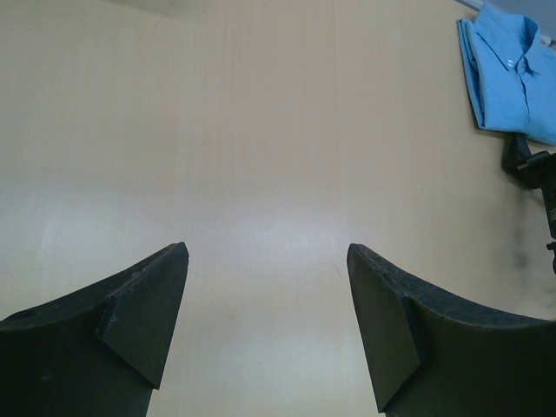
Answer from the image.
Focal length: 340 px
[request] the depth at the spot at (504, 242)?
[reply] 550 millimetres
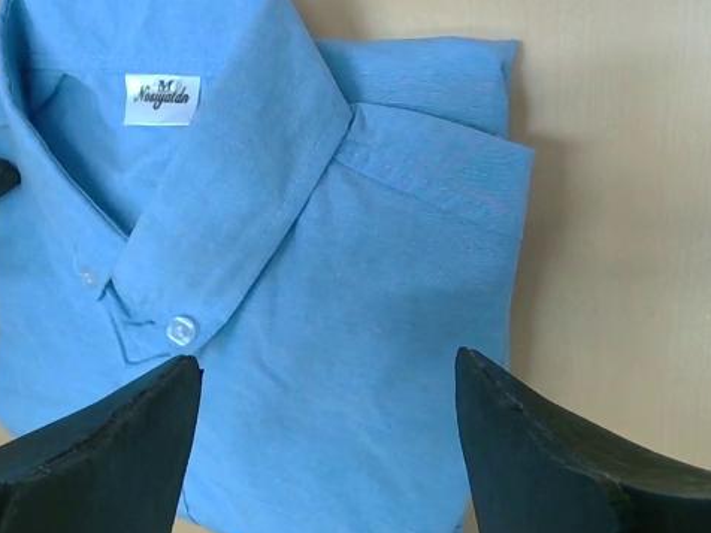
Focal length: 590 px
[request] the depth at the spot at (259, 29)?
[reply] 185 millimetres
